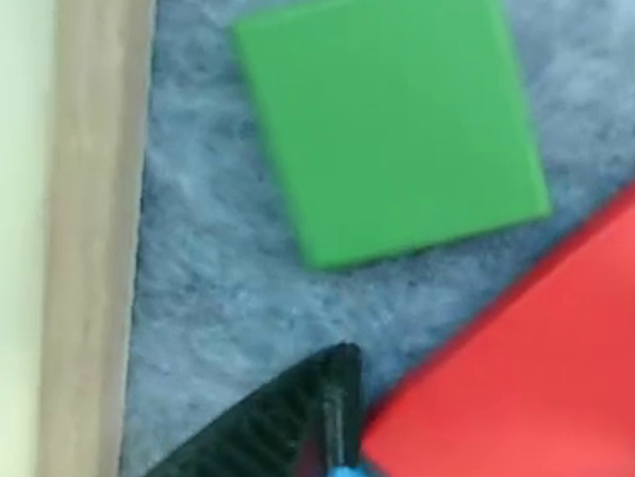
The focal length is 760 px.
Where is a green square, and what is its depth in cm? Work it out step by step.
Location: (385, 89)
Edges: (269, 152), (518, 81)
Apparent size = √((518 - 269)² + (152 - 81)²) = 259 px
Real size ≈ 3.4 cm
Depth = focal length × real size / apparent size = 760 × 3.4 / 259 = 10.0 cm
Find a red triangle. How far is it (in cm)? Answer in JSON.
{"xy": [535, 435], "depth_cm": 11.0}
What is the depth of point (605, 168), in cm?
10.8
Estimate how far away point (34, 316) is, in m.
0.116
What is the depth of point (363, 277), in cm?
11.5
